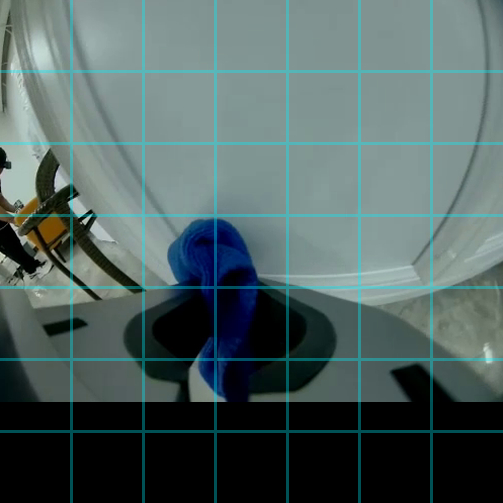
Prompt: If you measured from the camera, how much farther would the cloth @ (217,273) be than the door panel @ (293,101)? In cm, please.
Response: roughly 3.1 cm

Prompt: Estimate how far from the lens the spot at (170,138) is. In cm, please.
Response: roughly 6.0 cm

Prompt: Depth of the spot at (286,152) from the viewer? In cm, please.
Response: roughly 5.8 cm

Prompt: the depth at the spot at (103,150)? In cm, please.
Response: roughly 6.6 cm

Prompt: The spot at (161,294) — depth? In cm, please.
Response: roughly 6.4 cm

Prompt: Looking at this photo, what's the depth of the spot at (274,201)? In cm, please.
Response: roughly 7.3 cm

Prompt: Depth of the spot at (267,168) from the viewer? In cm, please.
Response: roughly 6.3 cm

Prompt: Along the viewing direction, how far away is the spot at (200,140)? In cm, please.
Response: roughly 5.9 cm

